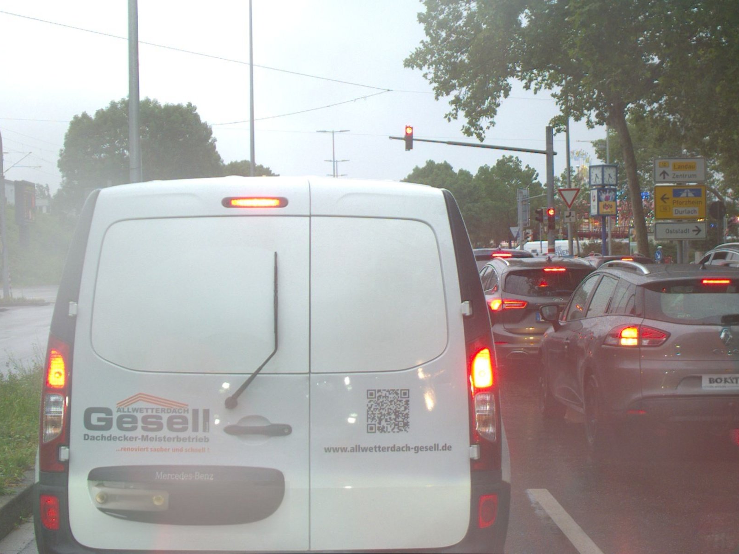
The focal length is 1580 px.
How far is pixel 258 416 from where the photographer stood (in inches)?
216

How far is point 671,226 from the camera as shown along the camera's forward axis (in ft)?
143

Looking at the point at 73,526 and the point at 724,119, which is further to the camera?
the point at 724,119

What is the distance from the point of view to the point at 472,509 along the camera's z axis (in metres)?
5.51

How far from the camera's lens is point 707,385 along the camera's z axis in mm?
11346

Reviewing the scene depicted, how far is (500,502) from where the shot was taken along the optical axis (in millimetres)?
5538

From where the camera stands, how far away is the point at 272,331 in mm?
5478

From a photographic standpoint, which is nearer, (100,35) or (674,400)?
(100,35)

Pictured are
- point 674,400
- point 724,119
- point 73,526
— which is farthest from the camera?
point 724,119

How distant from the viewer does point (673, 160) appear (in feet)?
143

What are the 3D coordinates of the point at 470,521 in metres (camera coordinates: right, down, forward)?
(0.35, 0.85, 5.51)

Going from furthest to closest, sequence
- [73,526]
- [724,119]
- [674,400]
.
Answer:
[724,119] → [674,400] → [73,526]

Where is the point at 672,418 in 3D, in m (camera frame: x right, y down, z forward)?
(2.17, 1.01, 11.33)

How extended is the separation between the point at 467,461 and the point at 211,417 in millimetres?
902

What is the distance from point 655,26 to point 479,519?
3125 centimetres

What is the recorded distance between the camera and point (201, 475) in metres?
5.46

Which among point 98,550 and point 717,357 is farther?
point 717,357

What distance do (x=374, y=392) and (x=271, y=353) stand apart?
0.38 meters

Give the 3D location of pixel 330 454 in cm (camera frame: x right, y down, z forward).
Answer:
(-14, 61, 545)

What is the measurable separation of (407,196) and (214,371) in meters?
0.94

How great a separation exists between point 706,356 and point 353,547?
6428 mm

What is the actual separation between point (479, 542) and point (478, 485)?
0.20m

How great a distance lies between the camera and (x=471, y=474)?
5.54 meters
